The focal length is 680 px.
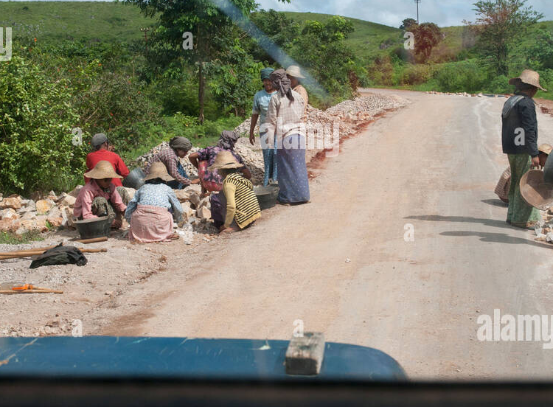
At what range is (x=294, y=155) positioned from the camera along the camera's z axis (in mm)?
9515

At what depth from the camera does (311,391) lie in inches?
32.1

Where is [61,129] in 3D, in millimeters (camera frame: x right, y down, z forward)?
(-3564, -1235, 11379)

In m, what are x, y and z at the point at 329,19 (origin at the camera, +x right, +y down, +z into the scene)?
(1.96, -6.84, 24.97)

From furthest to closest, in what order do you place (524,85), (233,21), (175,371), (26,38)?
(233,21) > (26,38) > (524,85) > (175,371)

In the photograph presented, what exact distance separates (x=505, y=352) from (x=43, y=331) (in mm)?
3499

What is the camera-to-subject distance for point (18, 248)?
810 cm

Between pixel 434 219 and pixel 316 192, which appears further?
pixel 316 192

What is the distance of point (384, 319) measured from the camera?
5327 mm

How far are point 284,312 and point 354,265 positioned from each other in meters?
1.45

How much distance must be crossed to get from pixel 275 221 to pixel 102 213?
224 cm

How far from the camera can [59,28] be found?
54591 millimetres

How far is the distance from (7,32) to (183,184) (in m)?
5.12

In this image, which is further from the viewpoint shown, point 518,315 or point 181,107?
point 181,107

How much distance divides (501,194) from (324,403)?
9.11 meters

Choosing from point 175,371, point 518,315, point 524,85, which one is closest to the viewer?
point 175,371

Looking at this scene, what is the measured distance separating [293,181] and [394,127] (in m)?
8.69

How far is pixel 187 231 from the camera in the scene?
28.2 ft

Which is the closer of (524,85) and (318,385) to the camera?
(318,385)

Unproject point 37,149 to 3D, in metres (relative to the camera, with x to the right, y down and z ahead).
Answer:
(-3.75, -0.86, 10.81)

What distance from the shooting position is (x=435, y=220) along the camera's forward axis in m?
8.49

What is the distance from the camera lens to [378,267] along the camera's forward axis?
6.71m

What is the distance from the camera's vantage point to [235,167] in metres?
9.28
